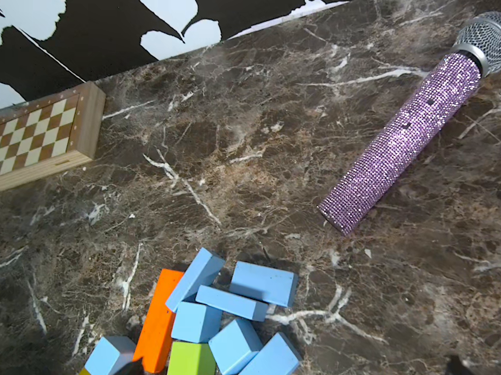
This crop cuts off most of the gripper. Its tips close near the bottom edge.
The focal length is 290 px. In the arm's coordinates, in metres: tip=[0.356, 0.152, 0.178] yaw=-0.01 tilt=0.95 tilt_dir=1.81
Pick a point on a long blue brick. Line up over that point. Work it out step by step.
Long blue brick: at (242, 307)
Going straight down, the gripper lands at: (357, 363)
Gap right in the image ≈ -0.091 m
Gap up in the image ≈ 0.040 m
Image right, in the arm's axes = (cos(yaw), sin(yaw)) = (cos(-0.01), sin(-0.01)) = (1.000, -0.010)
Image up, in the arm's axes = (-sin(yaw), cos(yaw)) = (0.010, 1.000)
Move = gap right × image right + gap up × image up = -0.091 × (1.000, -0.010) + 0.040 × (0.010, 1.000) = (-0.091, 0.041) m
Target = tip + move = (0.356, 0.152) + (-0.091, 0.041) = (0.265, 0.193) m
Distance to move = √((-0.091)² + 0.041²) = 0.100 m
Lined up to begin with (within 0.02 m)? 0.100 ≥ 0.02, so no
